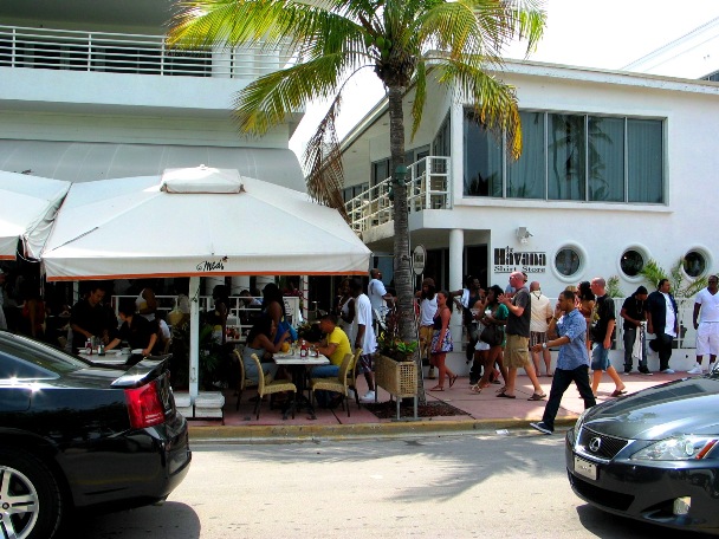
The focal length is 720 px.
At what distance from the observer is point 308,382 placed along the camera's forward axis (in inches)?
411

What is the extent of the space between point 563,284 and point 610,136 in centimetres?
353

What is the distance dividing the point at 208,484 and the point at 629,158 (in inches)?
504

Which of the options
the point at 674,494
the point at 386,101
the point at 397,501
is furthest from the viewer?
the point at 386,101

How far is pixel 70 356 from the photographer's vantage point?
17.8 feet

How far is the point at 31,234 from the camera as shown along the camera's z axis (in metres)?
9.69

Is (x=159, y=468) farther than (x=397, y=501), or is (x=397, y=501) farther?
(x=397, y=501)

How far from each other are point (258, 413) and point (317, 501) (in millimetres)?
3637

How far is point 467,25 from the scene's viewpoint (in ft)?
29.9

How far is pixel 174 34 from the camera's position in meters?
11.0

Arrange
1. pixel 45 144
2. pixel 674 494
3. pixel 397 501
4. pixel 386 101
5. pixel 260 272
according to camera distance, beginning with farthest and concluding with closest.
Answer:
pixel 386 101 > pixel 45 144 > pixel 260 272 > pixel 397 501 > pixel 674 494

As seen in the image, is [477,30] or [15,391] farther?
[477,30]

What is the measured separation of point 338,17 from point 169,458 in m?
7.05

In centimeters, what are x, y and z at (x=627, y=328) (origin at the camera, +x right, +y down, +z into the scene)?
(509, 111, 1362)

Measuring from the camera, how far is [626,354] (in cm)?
1380

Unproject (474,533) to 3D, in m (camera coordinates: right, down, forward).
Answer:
(0.80, 1.84, 5.00)

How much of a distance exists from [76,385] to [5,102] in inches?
480

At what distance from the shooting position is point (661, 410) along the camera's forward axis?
4934mm

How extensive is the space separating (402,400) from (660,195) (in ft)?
30.1

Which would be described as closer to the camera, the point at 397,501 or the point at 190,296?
the point at 397,501

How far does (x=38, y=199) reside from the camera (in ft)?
36.0

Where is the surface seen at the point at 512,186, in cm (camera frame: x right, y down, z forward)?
(327, -178, 1532)

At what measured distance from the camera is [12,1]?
664 inches
